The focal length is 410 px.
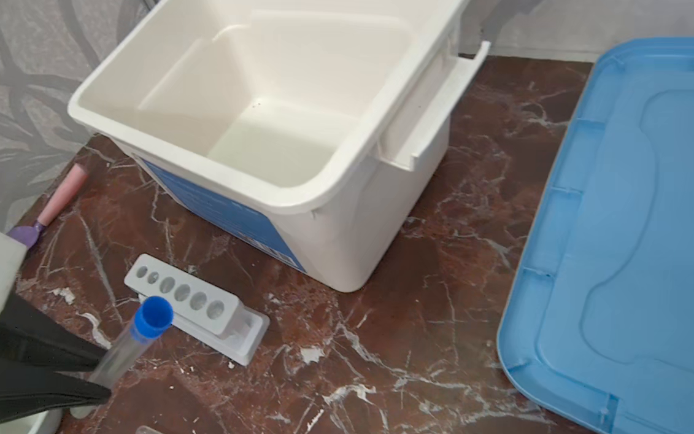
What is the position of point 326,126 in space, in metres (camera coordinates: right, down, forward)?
(-0.030, -0.101, 0.511)

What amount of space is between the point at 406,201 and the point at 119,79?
12.58 inches

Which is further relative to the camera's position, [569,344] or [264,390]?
[264,390]

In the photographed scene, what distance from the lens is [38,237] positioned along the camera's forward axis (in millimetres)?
537

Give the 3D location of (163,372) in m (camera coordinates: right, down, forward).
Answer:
(-0.184, 0.147, 0.382)

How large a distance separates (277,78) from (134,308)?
1.047 ft

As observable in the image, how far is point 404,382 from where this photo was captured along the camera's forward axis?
343 mm

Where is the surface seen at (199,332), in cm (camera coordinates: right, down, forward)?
(-14.8, 10.8, 38.8)

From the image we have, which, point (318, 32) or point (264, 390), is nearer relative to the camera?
point (264, 390)

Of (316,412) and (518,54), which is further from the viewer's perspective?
(518,54)

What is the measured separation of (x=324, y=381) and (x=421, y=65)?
23.9 centimetres

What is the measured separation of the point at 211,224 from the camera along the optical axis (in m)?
0.474

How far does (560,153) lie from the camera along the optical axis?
0.410m

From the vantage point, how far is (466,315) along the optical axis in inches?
14.30

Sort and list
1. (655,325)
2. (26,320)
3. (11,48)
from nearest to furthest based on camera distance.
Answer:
(26,320)
(655,325)
(11,48)

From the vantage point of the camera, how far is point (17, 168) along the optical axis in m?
0.622

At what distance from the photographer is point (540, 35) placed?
52.2 cm

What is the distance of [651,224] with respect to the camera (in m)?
0.371

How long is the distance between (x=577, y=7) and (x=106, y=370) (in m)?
0.527

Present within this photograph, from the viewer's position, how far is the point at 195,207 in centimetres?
43.4

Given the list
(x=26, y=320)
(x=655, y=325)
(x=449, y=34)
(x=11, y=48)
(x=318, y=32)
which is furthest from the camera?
(x=11, y=48)

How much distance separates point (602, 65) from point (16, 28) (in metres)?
0.782

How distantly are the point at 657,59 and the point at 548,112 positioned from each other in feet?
0.293
